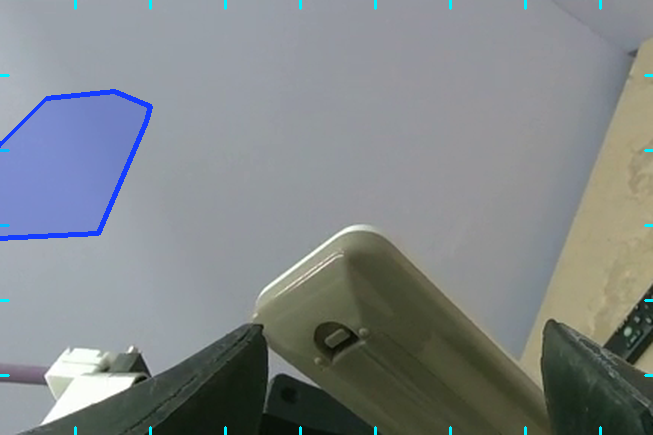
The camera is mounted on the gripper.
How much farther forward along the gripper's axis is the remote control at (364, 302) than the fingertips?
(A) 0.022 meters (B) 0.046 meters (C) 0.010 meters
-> (C) 0.010 meters
